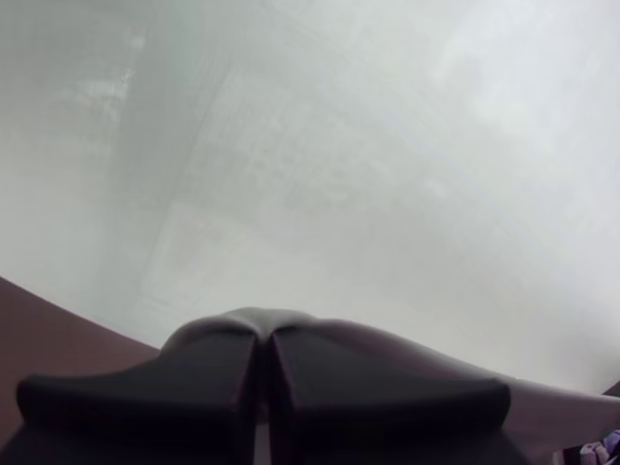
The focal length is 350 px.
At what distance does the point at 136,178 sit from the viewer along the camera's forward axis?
0.268m

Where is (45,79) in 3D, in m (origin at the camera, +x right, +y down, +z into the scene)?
(-0.205, -0.125, 0.203)

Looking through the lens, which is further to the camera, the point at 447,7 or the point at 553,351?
the point at 553,351

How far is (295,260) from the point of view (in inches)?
13.06

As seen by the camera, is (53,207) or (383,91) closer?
(383,91)

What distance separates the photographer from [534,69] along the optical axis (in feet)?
0.726

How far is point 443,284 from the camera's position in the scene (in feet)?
1.186

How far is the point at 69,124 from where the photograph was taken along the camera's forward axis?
0.231 m

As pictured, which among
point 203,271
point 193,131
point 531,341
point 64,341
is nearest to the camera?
point 64,341

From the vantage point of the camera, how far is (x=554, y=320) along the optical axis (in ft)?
1.417

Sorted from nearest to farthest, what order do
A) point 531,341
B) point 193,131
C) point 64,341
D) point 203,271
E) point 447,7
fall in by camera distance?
point 64,341 → point 447,7 → point 193,131 → point 203,271 → point 531,341

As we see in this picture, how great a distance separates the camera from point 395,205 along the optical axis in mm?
298

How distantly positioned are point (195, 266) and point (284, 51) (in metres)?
0.215

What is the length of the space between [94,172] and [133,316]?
186 millimetres

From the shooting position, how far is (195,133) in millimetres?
250

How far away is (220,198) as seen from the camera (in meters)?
0.286

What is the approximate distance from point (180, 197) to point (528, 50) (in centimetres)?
31.4

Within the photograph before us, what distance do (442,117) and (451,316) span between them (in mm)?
248

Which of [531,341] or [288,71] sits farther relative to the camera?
[531,341]

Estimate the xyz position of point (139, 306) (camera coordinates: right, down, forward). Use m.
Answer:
(-0.188, 0.084, 0.356)

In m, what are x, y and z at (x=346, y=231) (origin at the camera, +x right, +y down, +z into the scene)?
(0.033, 0.000, 0.314)

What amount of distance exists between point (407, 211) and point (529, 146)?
13.2 centimetres

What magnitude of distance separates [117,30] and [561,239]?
0.471 meters
